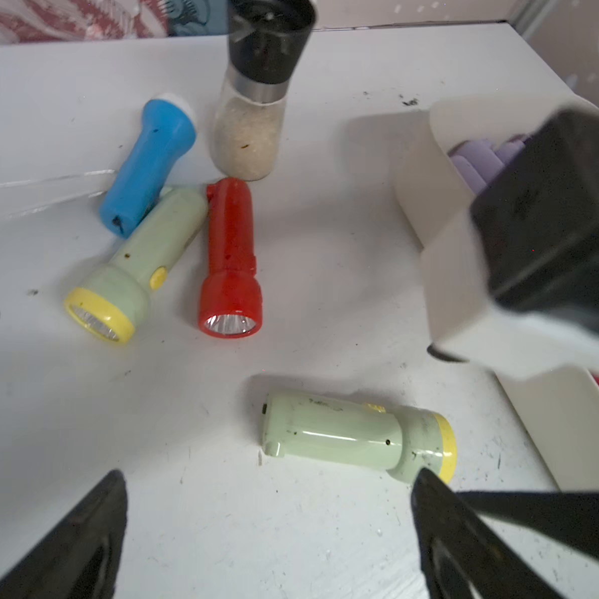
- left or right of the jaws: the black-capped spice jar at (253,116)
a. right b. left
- b
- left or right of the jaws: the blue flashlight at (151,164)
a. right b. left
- b
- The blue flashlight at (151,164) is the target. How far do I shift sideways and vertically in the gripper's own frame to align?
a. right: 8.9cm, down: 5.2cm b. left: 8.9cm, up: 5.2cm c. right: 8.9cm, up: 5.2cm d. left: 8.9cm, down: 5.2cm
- b
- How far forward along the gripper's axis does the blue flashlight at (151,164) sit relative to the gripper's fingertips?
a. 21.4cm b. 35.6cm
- a
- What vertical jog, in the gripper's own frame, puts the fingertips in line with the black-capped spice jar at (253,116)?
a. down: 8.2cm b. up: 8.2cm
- b
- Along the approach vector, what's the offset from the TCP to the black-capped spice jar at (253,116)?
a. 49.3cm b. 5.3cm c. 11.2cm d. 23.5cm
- d
